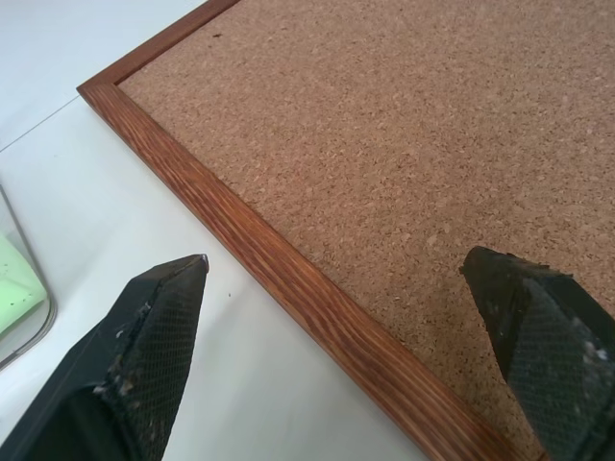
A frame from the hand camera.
pixel x=233, y=150 depth (from camera) - 0.161 m
sensor-to-pixel x=50, y=248 distance - 0.169 m
pixel x=411, y=168 distance from viewpoint - 0.140 m
pixel x=222, y=45 z-depth - 0.201 m
farther from camera (pixel x=227, y=44 vs pixel x=484, y=409) - pixel x=227, y=44
camera range to pixel x=86, y=141 - 0.201 m
